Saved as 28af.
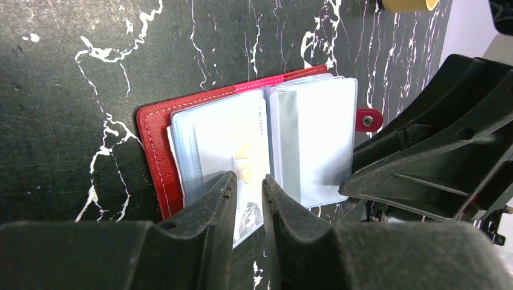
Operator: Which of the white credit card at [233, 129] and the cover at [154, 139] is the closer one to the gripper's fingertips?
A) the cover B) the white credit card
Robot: B)
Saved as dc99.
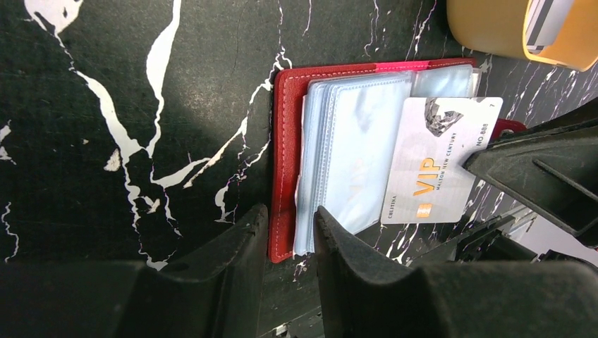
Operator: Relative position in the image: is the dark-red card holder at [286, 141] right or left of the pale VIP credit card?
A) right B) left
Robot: B)
